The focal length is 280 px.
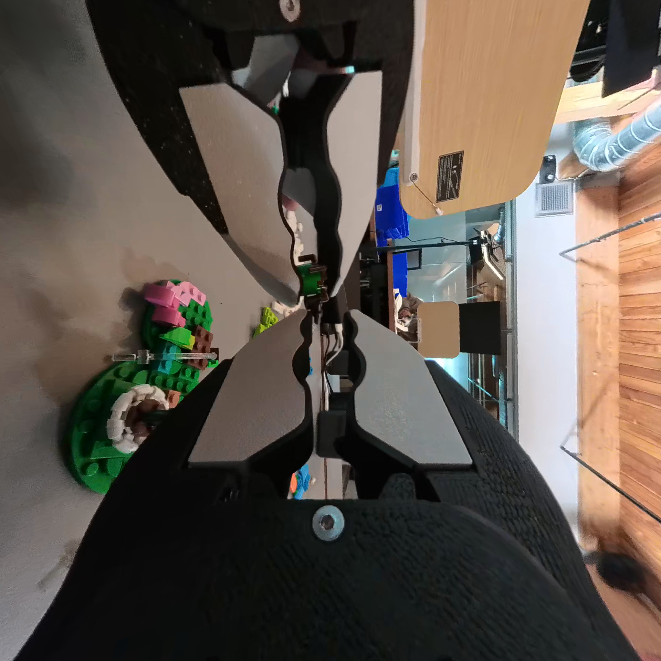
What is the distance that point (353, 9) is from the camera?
0.258 ft

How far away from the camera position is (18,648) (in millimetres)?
94

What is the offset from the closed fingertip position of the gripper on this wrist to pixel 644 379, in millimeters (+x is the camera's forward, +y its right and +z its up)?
(2778, 3311, -521)

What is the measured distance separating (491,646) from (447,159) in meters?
0.53

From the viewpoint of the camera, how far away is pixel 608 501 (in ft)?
10.87

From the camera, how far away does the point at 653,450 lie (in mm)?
2853

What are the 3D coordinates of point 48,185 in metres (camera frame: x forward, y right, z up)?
(0.106, -0.108, 0.056)

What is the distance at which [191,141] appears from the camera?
0.08 metres

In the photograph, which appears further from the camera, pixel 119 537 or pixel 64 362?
pixel 64 362

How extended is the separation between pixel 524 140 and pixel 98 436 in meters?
0.61

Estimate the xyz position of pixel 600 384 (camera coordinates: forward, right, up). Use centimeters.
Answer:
(329.9, 321.7, -63.7)

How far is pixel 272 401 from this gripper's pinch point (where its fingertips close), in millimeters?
73

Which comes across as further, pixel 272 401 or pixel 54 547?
pixel 54 547

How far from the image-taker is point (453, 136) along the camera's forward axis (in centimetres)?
41.2

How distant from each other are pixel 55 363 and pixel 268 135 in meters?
0.12

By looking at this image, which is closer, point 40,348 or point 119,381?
point 40,348

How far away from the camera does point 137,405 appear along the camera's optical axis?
11.8 cm

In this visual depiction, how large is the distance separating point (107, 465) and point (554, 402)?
4.52m

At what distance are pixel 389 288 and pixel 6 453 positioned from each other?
170.0 centimetres

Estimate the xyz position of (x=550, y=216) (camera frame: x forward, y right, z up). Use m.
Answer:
(3.405, 2.699, 1.406)

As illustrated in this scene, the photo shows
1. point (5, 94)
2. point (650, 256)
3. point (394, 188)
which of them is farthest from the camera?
point (650, 256)

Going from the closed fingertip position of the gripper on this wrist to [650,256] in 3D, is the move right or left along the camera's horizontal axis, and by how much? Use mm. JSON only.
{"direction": "right", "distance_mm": 3271}

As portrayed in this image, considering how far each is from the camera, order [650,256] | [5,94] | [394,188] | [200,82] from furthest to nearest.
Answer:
[650,256]
[394,188]
[5,94]
[200,82]

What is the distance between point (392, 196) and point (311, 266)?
74.08 inches

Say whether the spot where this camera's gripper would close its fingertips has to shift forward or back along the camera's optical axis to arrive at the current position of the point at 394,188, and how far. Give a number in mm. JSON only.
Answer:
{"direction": "forward", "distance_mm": 1623}

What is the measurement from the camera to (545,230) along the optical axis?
342.3 cm

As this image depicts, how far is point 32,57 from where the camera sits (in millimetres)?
102
